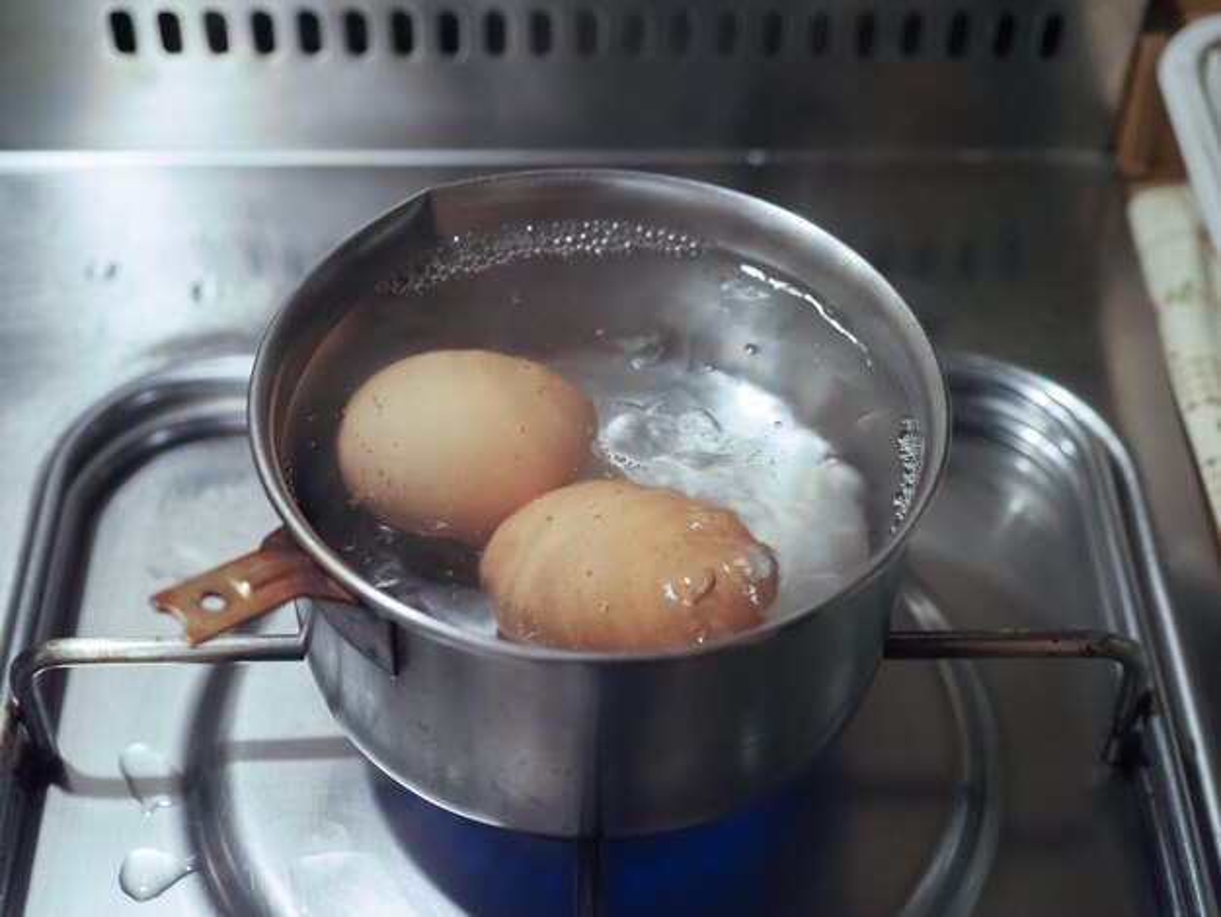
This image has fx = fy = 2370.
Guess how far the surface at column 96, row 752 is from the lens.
Around 54.0 centimeters
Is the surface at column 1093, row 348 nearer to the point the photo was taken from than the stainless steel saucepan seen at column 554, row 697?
No
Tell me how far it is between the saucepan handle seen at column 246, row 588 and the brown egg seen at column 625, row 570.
Around 7.5 centimeters
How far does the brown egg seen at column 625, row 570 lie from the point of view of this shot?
Around 46.9 centimeters
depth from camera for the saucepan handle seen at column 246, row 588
Around 44.7 centimeters
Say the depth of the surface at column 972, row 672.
Around 56.2 centimeters
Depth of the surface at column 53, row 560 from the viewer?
Around 57.1 centimeters
